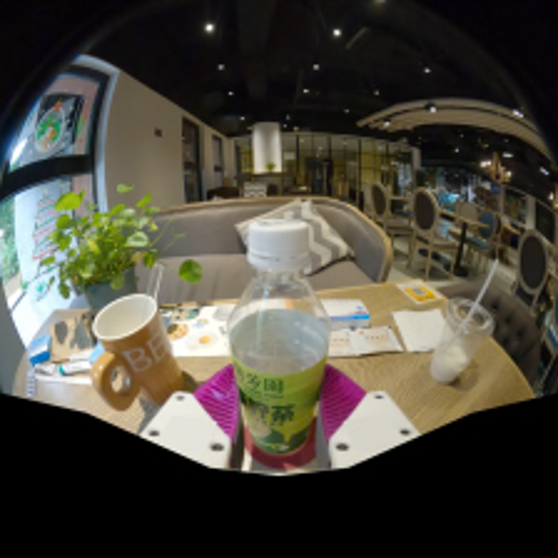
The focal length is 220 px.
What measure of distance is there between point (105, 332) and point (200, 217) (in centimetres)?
118.3

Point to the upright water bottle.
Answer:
[277,349]

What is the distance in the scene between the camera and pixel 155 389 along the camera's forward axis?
0.203 meters

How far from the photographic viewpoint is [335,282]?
3.181ft

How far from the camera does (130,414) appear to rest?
7.46 inches

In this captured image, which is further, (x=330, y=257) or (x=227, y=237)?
(x=227, y=237)

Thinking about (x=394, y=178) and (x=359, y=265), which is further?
(x=394, y=178)

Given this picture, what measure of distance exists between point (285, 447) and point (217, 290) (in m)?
0.835

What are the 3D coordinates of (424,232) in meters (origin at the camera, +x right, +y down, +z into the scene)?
(1.527, -0.475, 1.895)

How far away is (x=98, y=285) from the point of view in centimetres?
28.5

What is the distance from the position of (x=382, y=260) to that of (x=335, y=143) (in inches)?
216.11

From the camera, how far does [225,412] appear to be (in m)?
0.083

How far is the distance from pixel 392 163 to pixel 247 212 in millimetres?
5928

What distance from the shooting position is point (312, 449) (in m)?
0.174

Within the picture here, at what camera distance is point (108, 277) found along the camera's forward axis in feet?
0.977

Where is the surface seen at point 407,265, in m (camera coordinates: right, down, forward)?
(1.555, -0.154, 2.342)

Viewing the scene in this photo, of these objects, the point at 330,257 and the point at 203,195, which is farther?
the point at 203,195

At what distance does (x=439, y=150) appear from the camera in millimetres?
3839
